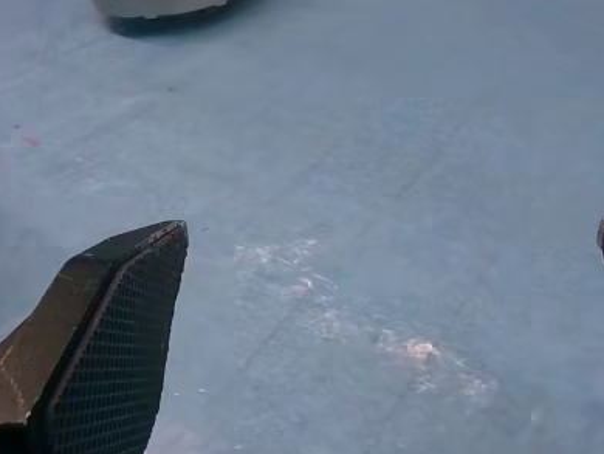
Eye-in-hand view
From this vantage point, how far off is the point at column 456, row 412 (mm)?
128 mm
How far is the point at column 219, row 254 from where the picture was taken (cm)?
17.5 cm
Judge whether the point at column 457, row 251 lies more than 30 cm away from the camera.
no
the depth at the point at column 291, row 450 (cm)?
12.9 cm
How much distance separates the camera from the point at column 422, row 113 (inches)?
8.3 in
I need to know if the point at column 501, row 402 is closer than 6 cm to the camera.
no
